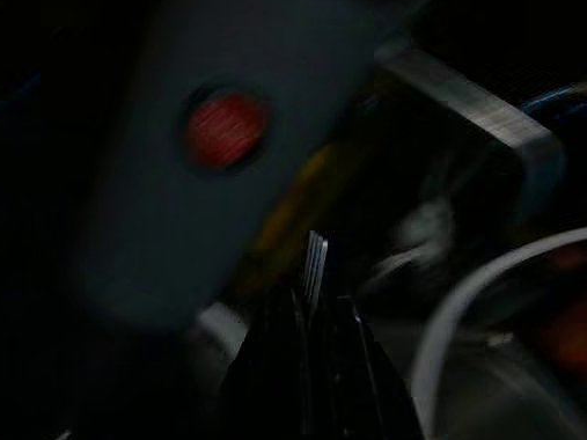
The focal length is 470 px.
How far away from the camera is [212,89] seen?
22.3 cm

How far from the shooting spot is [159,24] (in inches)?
9.01

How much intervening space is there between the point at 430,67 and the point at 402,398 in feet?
0.692

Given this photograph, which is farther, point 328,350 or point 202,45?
point 202,45

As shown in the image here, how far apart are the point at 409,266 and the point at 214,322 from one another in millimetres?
229

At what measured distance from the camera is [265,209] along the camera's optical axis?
0.925 ft

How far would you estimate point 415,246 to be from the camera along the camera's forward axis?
19.42 inches

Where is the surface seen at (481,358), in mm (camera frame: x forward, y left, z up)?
(614, -241, -178)

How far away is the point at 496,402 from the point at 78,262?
562mm

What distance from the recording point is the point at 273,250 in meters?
0.398

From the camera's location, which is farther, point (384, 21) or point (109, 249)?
point (109, 249)

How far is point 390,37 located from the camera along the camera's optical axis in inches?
9.38

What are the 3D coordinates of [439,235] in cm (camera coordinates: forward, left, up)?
(48.7, -14.8, -1.6)

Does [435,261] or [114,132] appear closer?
[114,132]

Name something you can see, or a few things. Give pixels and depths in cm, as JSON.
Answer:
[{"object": "fork", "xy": [315, 271], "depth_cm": 10.1}]

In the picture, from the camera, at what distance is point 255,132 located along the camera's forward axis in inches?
9.29

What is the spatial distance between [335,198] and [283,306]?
29.6cm

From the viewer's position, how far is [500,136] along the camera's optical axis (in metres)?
0.251
